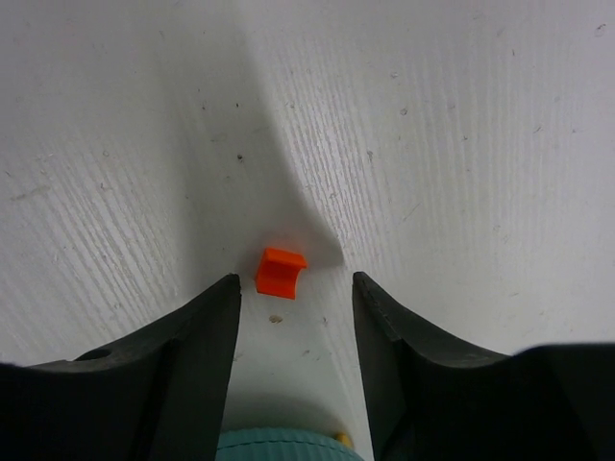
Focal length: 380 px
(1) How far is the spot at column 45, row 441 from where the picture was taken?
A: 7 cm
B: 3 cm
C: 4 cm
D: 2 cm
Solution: C
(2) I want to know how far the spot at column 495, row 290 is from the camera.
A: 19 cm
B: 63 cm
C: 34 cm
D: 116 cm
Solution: A
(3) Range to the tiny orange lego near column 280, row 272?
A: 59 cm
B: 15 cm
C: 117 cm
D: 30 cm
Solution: B
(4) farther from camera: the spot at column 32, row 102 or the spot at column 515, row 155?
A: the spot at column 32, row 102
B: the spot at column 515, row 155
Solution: B
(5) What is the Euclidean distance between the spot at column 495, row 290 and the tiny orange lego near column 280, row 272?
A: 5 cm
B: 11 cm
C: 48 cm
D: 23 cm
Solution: B
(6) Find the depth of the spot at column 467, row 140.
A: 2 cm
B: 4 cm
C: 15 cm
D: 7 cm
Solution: C
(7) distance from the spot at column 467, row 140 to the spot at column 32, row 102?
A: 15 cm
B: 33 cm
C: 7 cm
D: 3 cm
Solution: A
